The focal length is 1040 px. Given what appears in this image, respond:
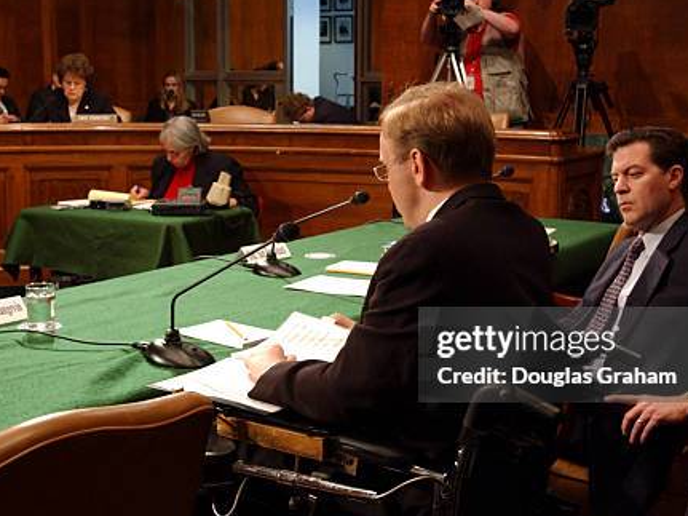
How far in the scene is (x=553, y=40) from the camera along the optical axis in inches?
286

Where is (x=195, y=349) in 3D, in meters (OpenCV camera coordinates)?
(-0.30, 0.18, 2.08)

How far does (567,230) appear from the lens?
160 inches

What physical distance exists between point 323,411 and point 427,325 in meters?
0.22

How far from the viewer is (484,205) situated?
5.72 ft

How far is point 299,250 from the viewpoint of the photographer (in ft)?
11.2

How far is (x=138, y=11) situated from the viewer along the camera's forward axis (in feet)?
33.1

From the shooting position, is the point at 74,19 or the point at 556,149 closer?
the point at 556,149

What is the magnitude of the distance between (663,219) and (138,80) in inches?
331

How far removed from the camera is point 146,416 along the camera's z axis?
4.05 ft

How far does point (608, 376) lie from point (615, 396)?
131 millimetres

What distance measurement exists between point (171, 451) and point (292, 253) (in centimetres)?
209

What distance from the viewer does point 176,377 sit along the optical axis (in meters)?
1.93

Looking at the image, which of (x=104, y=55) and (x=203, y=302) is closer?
(x=203, y=302)

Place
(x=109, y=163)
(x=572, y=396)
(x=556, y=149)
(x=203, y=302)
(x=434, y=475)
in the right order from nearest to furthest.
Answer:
(x=434, y=475)
(x=572, y=396)
(x=203, y=302)
(x=556, y=149)
(x=109, y=163)

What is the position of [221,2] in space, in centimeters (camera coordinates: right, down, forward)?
(-118, -245, 992)

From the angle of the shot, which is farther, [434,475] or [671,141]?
[671,141]

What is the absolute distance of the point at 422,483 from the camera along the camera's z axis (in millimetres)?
1702

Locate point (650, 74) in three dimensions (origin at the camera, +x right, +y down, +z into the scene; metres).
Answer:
(2.05, -1.23, 6.97)

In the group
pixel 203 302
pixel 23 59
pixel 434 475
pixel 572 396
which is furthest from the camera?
pixel 23 59

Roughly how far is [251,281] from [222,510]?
1.00 m

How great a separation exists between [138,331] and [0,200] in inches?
145

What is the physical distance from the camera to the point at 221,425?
70.3 inches
